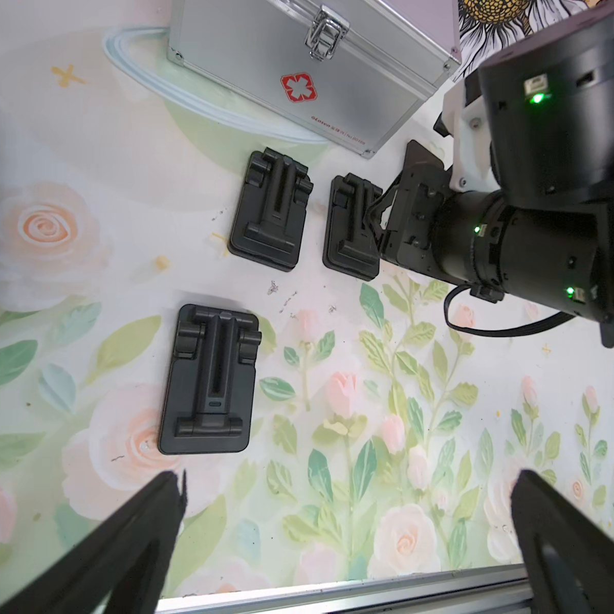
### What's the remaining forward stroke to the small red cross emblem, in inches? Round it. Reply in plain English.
About 14 inches, forward only.

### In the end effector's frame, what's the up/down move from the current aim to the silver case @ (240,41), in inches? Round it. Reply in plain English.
A correction of 6 inches up.

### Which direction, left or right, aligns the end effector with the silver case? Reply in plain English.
The answer is left.

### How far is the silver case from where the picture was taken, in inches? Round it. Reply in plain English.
Around 13 inches.

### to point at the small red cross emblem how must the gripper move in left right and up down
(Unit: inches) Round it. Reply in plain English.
Slide 2 inches to the left and 4 inches up.

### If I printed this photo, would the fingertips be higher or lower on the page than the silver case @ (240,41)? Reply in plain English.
The fingertips are lower in the photo.

